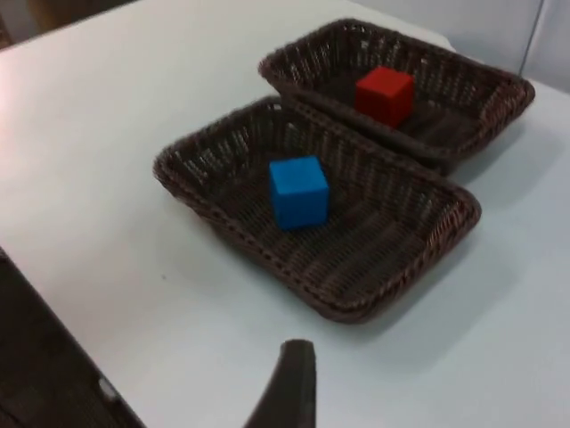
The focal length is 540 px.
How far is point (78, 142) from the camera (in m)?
0.69
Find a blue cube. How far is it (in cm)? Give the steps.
Position in the image: (298, 191)
Edge pixels: (296, 158), (303, 226)
Size in the image = √((303 - 296)² + (226 - 158)²) = 68 px
True size ≈ 6.9 cm
Depth = focal length · true size / size in the image = 540 · 6.9 / 68 = 54.8 cm
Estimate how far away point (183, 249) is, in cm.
55.2
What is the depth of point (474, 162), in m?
0.64
